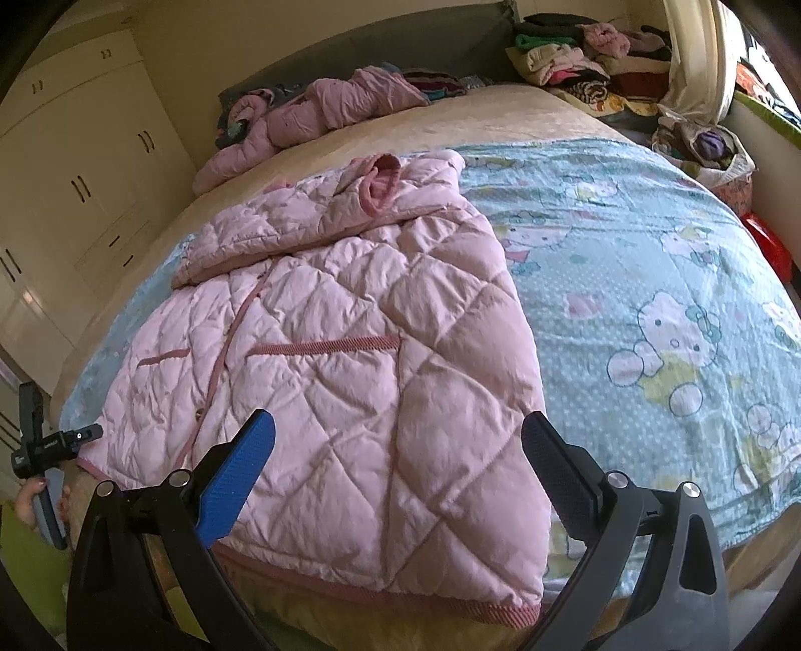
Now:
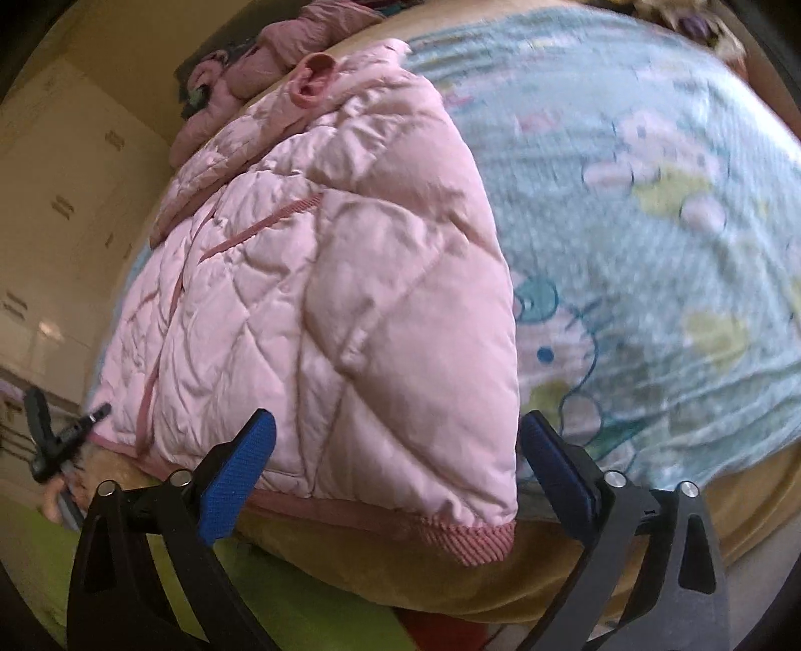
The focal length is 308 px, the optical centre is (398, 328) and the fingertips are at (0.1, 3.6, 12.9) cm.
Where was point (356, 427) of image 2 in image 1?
[452, 553]
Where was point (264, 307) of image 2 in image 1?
[352, 440]
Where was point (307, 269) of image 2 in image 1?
[391, 413]
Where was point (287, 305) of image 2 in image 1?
[376, 445]
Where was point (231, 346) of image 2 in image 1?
[312, 463]
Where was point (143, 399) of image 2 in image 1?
[165, 460]
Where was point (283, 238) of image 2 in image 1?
[367, 376]
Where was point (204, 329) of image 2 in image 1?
[276, 436]
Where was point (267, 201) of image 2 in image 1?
[338, 319]
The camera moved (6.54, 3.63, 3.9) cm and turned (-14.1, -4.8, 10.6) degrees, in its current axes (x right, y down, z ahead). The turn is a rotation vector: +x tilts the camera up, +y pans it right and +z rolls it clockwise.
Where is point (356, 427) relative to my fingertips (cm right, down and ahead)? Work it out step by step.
Same point in image 1: (452, 553)
Lens distortion: too large to triangulate
Depth by eye ~ 9.6 cm
Right of the camera = (x - centre x) * depth / focal length = (356 - 398) * 9.6 / 308 = -1.3 cm
Down from the camera = (y - centre y) * depth / focal length = (427 - 328) * 9.6 / 308 = 3.1 cm
From the fingertips = (right, down, depth) - fingertips = (-1.3, 3.1, 9.6) - (0.1, 3.6, 12.9) = (-1.4, -0.5, -3.3) cm
Between the fingers? maybe
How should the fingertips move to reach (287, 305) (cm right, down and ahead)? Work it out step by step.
Same point in image 1: (376, 445)
Lens distortion: small
Corrected for the turn = (376, 445) rotated by (14.1, 4.8, -10.6) degrees = (416, 364)
Disparity in x = 416 - 287 = 129 px
Pixels from centre = 416 - 398 = 18 px
Depth = (focal length * move right - pixels from centre * move ahead) / disparity = (308 * 6.54 - 18 * 3.9) / 129 = (2014.32 - 70.2) / 129 = 1944.12 / 129 = 15.1 cm
Right of the camera ~ -5.7 cm
Down from the camera ~ -1.2 cm
From the fingertips = (right, down, depth) - fingertips = (-5.7, -1.2, 15.1) - (0.1, 3.6, 12.9) = (-5.8, -4.8, 2.2) cm
Between the fingers? no
